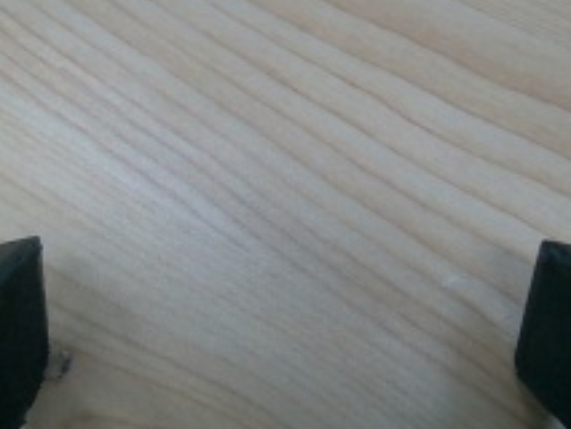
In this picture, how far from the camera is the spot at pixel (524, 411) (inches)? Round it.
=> 4
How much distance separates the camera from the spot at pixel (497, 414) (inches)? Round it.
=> 4
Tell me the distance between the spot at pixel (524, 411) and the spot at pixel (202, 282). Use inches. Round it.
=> 2
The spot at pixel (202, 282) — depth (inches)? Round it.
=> 4
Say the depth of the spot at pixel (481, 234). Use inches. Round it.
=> 5
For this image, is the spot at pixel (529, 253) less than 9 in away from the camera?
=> yes
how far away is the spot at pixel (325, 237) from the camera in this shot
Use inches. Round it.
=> 4
